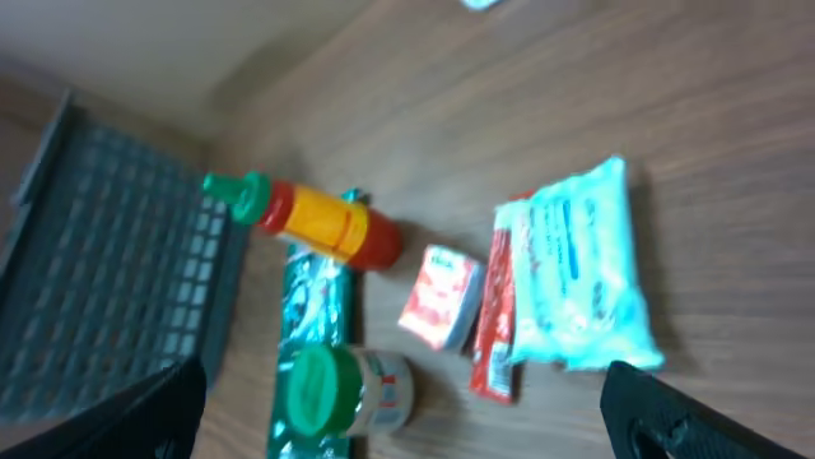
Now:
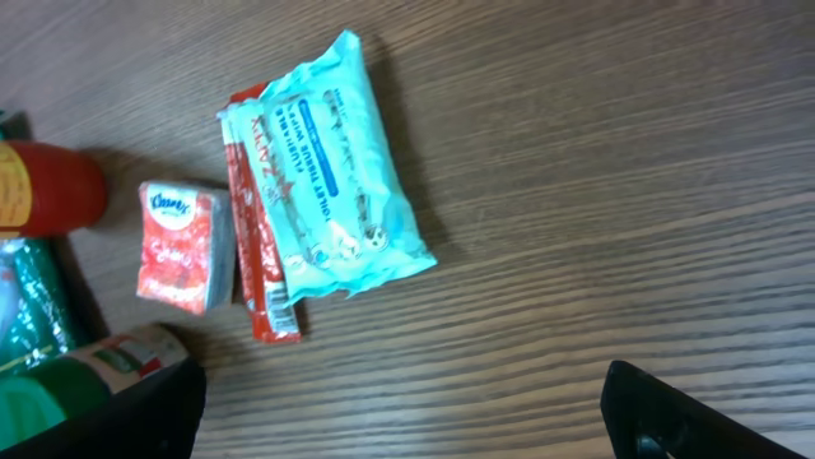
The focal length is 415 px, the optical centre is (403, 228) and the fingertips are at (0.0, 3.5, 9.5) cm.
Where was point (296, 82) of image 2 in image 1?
[564, 189]
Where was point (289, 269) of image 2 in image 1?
[520, 329]
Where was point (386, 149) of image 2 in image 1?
[631, 251]
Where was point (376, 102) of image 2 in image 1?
[630, 213]
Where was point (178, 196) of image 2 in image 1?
[451, 258]
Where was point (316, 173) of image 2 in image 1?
[563, 258]
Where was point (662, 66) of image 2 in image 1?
out of view
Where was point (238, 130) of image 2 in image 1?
[509, 218]
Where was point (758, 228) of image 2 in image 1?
out of view
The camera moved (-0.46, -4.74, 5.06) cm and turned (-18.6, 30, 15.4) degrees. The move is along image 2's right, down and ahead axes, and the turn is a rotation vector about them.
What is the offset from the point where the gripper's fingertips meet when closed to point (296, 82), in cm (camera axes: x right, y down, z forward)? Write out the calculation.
Match in image 1: (564, 189)
Lens distortion: small
Without the rotation = (564, 189) rotated by (18.6, -30, -15.4) degrees = (308, 34)
Disparity in y = 34 - 82 = -48 px
Pixels from centre = 34 - 228 = -194 px
Depth = (focal length · move down - pixels from centre · move ahead) / disparity = (415 · (-4.74) - (-194) · 5.06) / (-48) = (-1967.1 - (-981.64)) / (-48) = -985.46 / (-48) = 20.5 cm
Right of the camera = (x - centre x) · depth / focal length = (296 - 403) · 20.5 / 415 = -5.3 cm
Down from the camera = (y - centre y) · depth / focal length = (82 - 228) · 20.5 / 415 = -7.2 cm
Offset = (right, down, depth) - fingertips = (-5.3, -7.2, 20.5) - (0.0, 3.5, 9.5) = (-5.3, -10.7, 11.0) cm
Would the fingertips close on that exact spot? no
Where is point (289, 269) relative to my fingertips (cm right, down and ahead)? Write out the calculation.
Match in image 1: (520, 329)
Lens distortion: small
Without the rotation = (520, 329) rotated by (18.6, -30, -15.4) degrees = (302, 186)
Disparity in y = 186 - 269 = -83 px
Pixels from centre = 186 - 228 = -42 px
Depth = (focal length · move down - pixels from centre · move ahead) / disparity = (415 · (-4.74) - (-42) · 5.06) / (-83) = (-1967.1 - (-212.52)) / (-83) = -1754.58 / (-83) = 21.1 cm
Right of the camera = (x - centre x) · depth / focal length = (289 - 403) · 21.1 / 415 = -5.8 cm
Down from the camera = (y - centre y) · depth / focal length = (269 - 228) · 21.1 / 415 = 2.1 cm
Offset = (right, down, depth) - fingertips = (-5.8, 2.1, 21.1) - (0.0, 3.5, 9.5) = (-5.8, -1.4, 11.6) cm
Would the fingertips close on that exact spot? no
